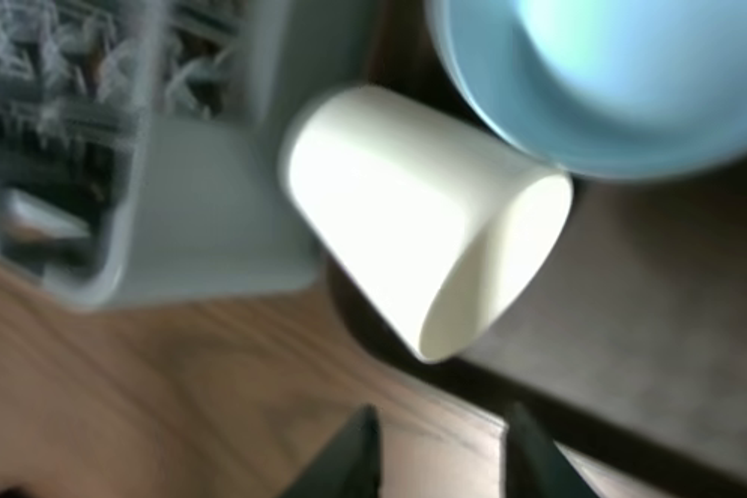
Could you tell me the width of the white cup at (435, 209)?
2.4 in
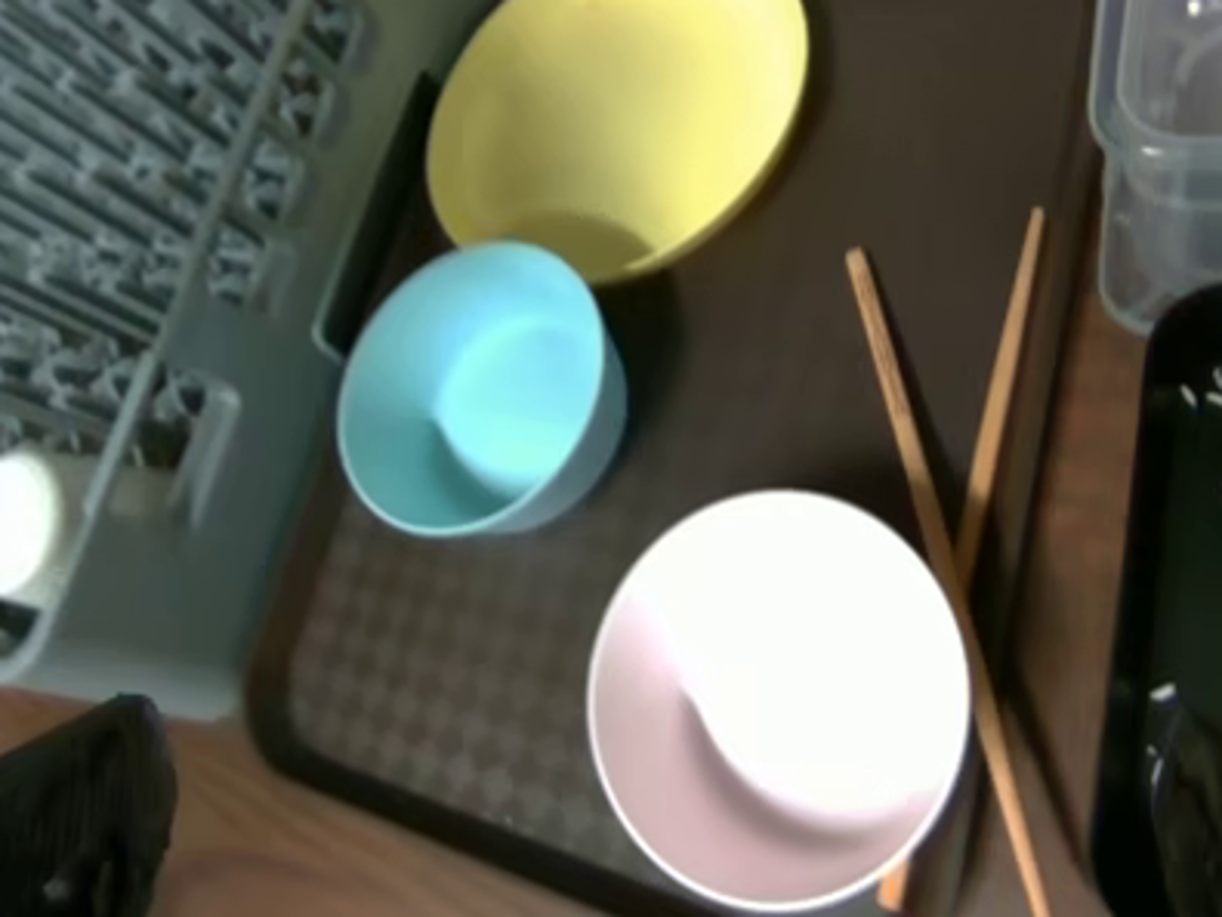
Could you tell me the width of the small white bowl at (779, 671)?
4.6 in
